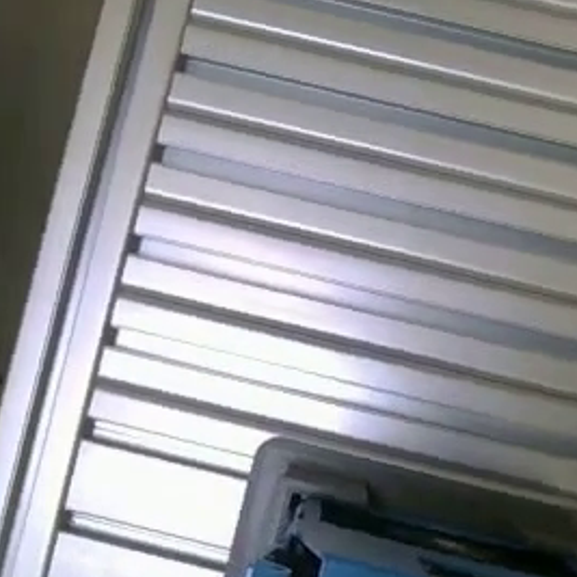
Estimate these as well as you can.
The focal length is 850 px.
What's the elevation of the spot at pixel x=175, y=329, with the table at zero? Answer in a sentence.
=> Relative to the table, the height of the spot at pixel x=175, y=329 is 0 cm.
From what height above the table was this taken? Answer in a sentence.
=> The camera is 36 cm above the table.
